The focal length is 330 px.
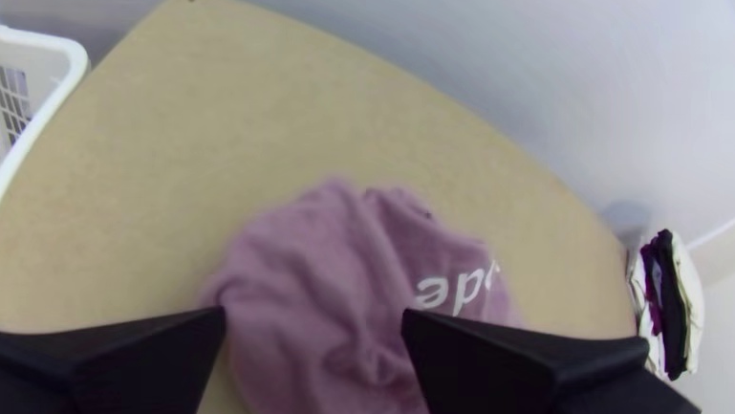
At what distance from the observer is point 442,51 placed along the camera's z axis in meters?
0.42

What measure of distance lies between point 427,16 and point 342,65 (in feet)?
0.53

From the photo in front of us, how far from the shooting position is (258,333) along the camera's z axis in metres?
0.13

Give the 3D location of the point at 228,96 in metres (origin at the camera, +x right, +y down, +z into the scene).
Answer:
(-0.104, -0.088, 0.229)

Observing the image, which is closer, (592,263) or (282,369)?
(282,369)

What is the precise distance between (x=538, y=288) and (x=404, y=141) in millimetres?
215

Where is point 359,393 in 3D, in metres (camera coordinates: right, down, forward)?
(-0.001, 0.088, 0.139)

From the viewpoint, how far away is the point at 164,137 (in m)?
0.19

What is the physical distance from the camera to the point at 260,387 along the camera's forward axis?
13.0 centimetres

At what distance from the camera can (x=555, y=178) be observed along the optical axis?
1.600 ft

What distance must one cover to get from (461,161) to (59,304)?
1.182 feet

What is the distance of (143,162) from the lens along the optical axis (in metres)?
0.17

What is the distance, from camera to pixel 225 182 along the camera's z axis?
0.642 ft

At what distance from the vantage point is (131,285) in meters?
0.14

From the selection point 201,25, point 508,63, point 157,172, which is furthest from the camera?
point 508,63

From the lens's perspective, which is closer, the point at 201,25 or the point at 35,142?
the point at 35,142

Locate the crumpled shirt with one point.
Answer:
(326, 275)

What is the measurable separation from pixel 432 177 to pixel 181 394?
0.27 metres
